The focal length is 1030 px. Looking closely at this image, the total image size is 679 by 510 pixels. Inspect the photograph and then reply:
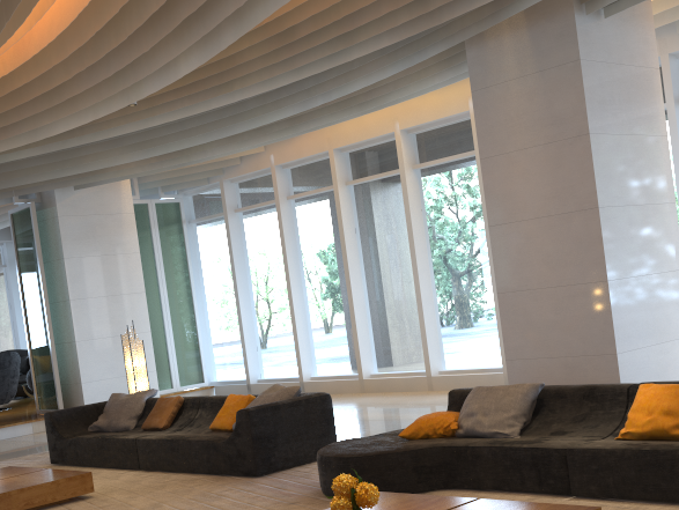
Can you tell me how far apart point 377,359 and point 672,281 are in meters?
6.23

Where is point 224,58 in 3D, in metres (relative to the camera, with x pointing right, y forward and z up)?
(-1.10, 10.33, 1.91)

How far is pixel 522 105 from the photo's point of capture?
9.04 meters

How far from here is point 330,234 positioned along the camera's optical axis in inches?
602

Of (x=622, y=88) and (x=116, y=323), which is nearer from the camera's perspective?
(x=622, y=88)

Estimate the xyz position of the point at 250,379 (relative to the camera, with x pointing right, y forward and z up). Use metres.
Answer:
(-1.42, 16.72, -2.02)

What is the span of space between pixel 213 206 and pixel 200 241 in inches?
28.6

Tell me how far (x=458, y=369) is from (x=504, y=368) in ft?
3.33

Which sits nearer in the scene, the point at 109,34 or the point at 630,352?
the point at 630,352

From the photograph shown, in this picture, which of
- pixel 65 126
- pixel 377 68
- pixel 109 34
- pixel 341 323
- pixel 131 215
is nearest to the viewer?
pixel 109 34

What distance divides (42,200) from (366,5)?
8.99 metres

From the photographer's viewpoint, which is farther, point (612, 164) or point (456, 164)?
point (456, 164)

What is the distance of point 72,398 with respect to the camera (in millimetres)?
15985

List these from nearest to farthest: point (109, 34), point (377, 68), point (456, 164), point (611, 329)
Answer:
point (611, 329)
point (109, 34)
point (377, 68)
point (456, 164)

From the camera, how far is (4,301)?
75.9ft

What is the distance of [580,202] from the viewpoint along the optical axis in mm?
8632

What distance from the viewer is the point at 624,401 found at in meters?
6.52

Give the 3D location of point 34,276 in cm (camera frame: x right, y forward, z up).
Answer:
(-457, 1614, -35)

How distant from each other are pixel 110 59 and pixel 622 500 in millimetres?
6255

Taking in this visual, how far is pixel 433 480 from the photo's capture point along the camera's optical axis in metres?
6.83

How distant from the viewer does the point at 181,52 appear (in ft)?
29.0

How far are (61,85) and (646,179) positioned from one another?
226 inches

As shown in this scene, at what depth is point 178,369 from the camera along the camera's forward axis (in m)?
17.3
